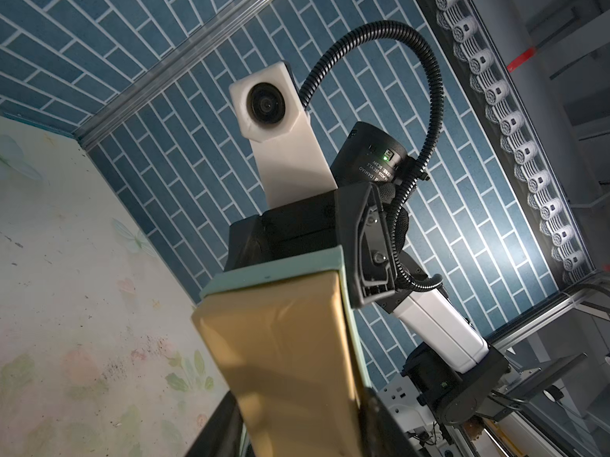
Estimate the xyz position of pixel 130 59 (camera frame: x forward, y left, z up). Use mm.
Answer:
(561, 365, 331)

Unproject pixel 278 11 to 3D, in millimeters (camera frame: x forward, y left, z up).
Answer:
(640, 63, 473)

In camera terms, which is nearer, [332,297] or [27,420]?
[332,297]

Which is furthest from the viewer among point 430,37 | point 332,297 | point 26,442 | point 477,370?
point 430,37

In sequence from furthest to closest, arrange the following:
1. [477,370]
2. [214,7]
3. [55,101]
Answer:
[214,7], [55,101], [477,370]

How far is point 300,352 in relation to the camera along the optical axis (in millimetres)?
74

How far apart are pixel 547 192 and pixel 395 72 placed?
0.484 meters

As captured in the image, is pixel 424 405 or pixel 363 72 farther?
pixel 363 72

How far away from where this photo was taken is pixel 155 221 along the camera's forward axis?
2.181 ft

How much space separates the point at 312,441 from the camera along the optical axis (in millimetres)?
84

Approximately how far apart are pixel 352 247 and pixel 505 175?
75.7 cm

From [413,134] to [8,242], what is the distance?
76.7cm

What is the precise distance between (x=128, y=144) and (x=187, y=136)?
5.66 inches

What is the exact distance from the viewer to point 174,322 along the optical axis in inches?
20.77

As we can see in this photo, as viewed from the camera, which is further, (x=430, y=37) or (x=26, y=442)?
(x=430, y=37)

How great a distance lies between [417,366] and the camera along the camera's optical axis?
1.307 ft

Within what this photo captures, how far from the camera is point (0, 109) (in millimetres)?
454

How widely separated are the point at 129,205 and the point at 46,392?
18.64 inches

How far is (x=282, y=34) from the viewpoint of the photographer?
645 mm

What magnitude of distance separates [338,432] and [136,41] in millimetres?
706

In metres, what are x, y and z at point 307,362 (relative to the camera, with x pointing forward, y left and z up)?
(0.075, -0.001, -0.037)

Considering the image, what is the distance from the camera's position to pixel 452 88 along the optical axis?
65.5 centimetres

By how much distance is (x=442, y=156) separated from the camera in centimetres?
67.0
